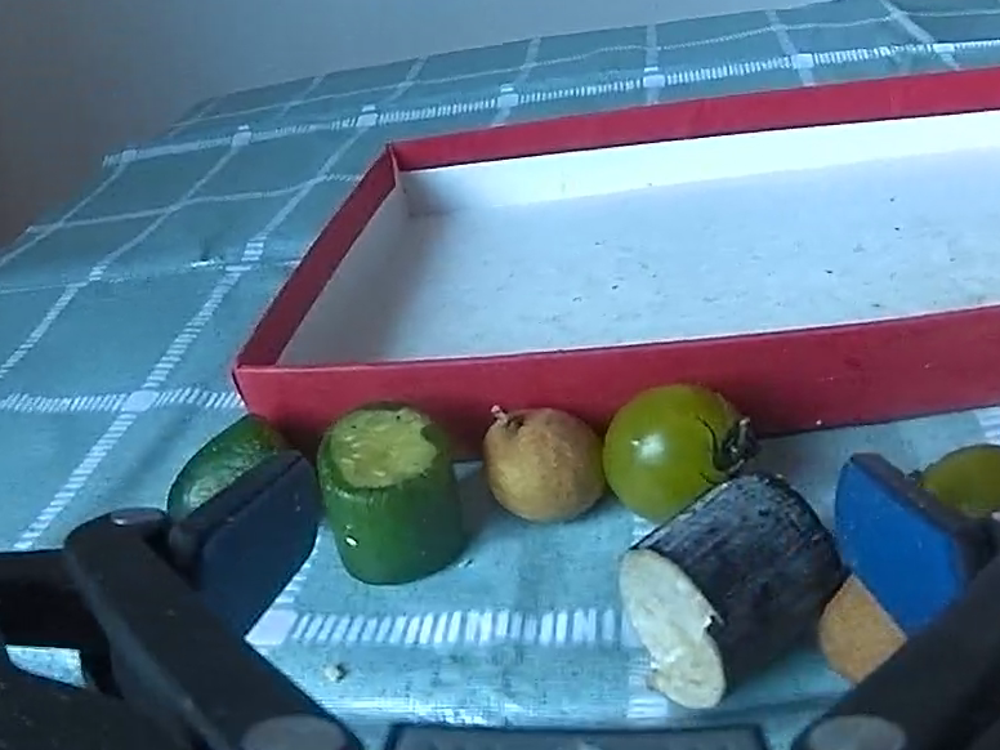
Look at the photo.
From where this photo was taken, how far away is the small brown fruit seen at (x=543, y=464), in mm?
about 219 mm
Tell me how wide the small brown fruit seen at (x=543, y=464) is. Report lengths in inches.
about 1.1 in
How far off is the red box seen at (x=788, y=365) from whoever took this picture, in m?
about 0.229 m
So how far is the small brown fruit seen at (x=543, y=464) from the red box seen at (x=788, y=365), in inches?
about 2.5 in
